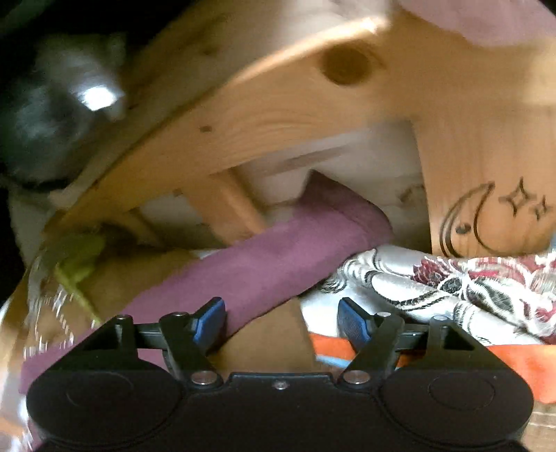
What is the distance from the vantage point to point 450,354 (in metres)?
0.060

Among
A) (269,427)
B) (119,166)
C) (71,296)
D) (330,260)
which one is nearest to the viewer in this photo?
(269,427)

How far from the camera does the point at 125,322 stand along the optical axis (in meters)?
0.080

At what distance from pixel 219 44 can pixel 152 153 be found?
9.5 cm

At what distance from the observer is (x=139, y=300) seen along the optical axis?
8.38 inches

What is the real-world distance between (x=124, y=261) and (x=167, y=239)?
0.060 metres

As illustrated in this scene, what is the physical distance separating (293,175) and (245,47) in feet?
0.332

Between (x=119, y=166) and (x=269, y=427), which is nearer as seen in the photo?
(x=269, y=427)

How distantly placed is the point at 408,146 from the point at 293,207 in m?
0.106

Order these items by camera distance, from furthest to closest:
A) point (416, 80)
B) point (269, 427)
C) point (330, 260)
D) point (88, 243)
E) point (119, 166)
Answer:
point (88, 243), point (119, 166), point (330, 260), point (416, 80), point (269, 427)

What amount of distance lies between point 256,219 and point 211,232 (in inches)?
2.28

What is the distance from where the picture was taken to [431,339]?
71mm

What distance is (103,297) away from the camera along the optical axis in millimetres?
238

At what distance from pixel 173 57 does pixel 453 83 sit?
16.3 cm

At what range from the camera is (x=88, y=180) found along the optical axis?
23.2 centimetres

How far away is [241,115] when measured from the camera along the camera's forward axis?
5.06 inches

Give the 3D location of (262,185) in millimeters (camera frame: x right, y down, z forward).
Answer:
(-16, -44, 205)

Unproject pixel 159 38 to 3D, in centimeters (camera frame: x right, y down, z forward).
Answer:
(-8.1, -13.2, 11.6)

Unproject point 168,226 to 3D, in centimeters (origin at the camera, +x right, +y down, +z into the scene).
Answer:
(-13.0, -1.6, 27.5)

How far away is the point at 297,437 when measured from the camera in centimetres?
3.8

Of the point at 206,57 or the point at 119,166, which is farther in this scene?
the point at 119,166

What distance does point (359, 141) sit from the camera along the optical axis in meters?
0.152

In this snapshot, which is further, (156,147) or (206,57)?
(156,147)
